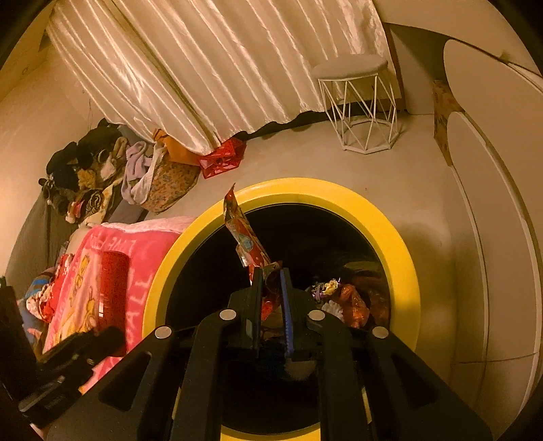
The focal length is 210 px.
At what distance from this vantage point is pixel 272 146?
1310 millimetres

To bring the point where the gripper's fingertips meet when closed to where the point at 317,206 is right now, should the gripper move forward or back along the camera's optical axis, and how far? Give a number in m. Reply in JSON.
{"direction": "forward", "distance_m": 0.071}

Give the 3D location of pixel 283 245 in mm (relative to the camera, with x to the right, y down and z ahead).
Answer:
(17, 29, 271)

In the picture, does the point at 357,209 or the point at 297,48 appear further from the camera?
the point at 297,48

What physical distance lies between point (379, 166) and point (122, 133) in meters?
2.023

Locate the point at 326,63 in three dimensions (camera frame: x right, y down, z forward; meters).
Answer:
(0.268, -0.754, 0.748)

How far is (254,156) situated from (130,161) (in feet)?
3.105

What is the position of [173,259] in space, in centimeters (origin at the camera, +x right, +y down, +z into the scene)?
(-12.1, 4.5, 23.7)

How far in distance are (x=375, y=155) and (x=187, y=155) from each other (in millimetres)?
1220

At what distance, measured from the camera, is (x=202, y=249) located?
9.98 inches

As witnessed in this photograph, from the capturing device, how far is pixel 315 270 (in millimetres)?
300

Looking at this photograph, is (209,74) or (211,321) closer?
(211,321)

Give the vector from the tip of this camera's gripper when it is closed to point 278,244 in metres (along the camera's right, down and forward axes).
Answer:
(0.010, -0.008, 0.142)

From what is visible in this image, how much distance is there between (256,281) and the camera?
10.6cm

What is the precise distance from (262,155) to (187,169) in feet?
1.953

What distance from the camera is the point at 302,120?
124.4 centimetres

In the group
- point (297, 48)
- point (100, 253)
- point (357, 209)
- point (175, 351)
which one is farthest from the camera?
point (297, 48)

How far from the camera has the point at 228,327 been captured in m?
0.073

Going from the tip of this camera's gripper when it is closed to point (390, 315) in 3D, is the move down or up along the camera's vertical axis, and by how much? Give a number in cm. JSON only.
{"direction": "down", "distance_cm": 2.5}

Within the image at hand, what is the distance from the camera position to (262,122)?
49.52 inches

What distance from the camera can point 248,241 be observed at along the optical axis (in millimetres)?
140

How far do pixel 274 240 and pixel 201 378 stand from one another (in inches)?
8.76

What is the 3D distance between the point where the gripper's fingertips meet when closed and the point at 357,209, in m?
0.091

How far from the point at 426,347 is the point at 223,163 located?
4.868 feet

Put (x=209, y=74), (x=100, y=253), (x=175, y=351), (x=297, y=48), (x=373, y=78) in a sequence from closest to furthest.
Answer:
(x=175, y=351) → (x=100, y=253) → (x=373, y=78) → (x=297, y=48) → (x=209, y=74)

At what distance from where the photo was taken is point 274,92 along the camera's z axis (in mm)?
1038

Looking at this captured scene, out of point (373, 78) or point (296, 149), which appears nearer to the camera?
point (373, 78)
